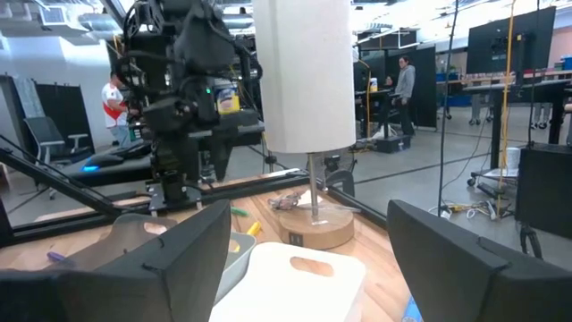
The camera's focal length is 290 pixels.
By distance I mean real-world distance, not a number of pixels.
The Euclidean distance from the point at (28, 14) to the point at (476, 55) measures 6.48 meters.
Between the point at (22, 102) and the point at (542, 193), the distance is 6.32 meters.
The range from the camera to the point at (542, 193) is 2.01 meters.
The 3D distance between the point at (332, 216) and the point at (550, 182) comes to 2.24 meters.
Checking the point at (273, 78) against the point at (332, 216), the farther from the camera turns out to be the point at (332, 216).
Depth-wise, of the point at (550, 182) and the point at (476, 55), the nearer is the point at (550, 182).
